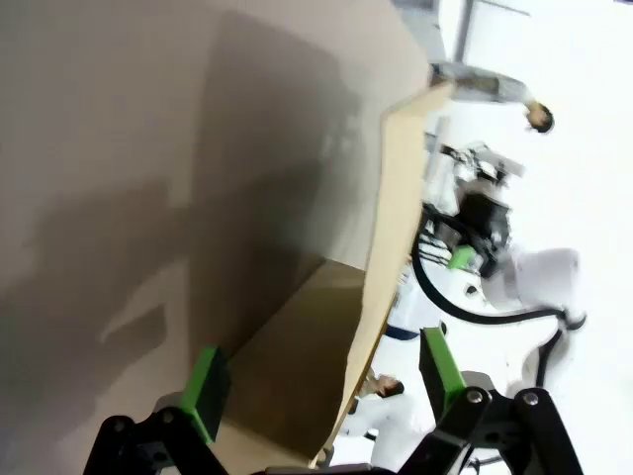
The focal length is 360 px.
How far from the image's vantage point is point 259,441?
0.18 meters

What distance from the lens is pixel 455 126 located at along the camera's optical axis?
3.35 metres

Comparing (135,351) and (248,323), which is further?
(248,323)

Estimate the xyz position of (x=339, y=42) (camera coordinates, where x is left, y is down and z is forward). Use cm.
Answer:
(-1.6, -14.4, 23.0)

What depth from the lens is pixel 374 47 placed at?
30.5 cm

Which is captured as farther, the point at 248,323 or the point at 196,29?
the point at 248,323

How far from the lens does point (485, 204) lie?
418 mm

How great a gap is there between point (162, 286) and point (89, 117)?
0.08m

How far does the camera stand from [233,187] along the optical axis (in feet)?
0.57

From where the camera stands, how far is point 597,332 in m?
3.01

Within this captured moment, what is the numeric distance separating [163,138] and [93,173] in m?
0.03

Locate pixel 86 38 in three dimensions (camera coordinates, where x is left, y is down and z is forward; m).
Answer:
(0.063, -0.056, 0.072)

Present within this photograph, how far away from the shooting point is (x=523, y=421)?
0.08m

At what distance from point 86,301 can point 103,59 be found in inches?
3.09

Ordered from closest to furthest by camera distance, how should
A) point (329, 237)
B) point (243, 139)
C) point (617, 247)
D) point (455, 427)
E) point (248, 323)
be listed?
point (455, 427) → point (243, 139) → point (248, 323) → point (329, 237) → point (617, 247)

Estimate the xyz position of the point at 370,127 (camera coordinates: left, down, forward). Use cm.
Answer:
(-6.1, -13.2, 39.2)

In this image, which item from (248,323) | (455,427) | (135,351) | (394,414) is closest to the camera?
(455,427)

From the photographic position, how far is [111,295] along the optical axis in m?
0.12

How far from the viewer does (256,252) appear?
8.87 inches

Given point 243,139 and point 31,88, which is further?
point 243,139

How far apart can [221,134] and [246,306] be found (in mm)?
126

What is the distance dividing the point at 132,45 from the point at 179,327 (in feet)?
0.43

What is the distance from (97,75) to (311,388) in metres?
0.21
